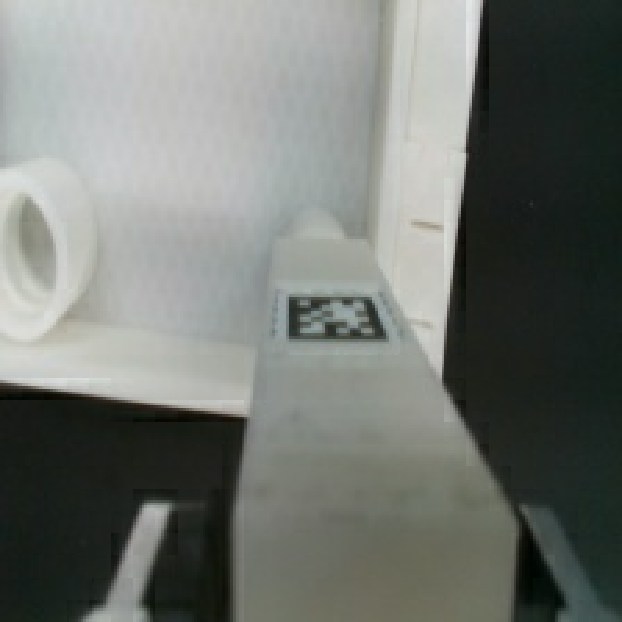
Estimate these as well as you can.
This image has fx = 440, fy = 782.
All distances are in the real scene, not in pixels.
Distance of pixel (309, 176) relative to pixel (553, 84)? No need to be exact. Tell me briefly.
Just about 0.10 metres.
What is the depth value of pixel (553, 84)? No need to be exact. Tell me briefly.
0.18 metres from the camera.
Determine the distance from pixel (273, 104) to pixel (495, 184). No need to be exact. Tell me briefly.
0.09 metres
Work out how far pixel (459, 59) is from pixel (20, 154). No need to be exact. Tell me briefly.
0.16 metres or so.
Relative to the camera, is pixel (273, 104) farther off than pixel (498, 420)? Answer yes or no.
no
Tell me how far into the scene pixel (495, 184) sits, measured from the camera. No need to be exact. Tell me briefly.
It's 0.18 metres away.
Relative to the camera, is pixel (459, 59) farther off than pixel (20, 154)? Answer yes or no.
no
